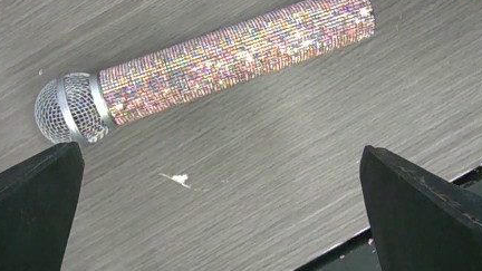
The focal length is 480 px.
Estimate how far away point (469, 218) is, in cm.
8.7
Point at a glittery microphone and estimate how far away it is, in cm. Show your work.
Pixel: (85, 104)
Edge pixels: (37, 122), (373, 16)
Apparent span = √((373 - 37)² + (122 - 16)²) = 352 px
Real span ≈ 22.7 cm
Depth = focal length × real span / apparent span = 480 × 22.7 / 352 = 31.0 cm
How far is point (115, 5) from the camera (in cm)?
35.0
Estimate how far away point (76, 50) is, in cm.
35.0
